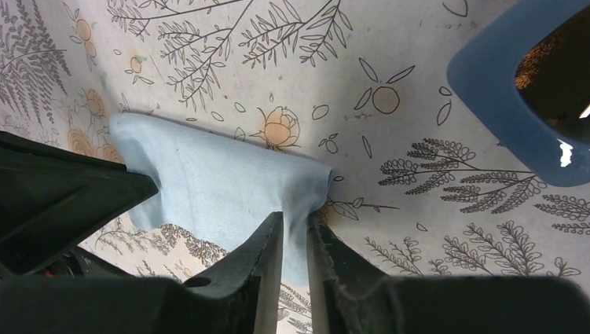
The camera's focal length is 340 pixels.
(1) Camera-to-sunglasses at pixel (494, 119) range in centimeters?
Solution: 7.9
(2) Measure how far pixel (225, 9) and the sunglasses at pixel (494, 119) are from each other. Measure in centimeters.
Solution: 10.5
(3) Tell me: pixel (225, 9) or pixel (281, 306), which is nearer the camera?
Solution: pixel (225, 9)
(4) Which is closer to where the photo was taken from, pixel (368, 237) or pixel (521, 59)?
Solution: pixel (521, 59)
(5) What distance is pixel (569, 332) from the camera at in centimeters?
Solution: 2.9
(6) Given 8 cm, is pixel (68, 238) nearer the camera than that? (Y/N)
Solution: N
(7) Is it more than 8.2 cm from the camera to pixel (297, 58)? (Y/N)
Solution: Y
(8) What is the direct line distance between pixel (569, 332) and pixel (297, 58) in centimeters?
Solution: 11.3
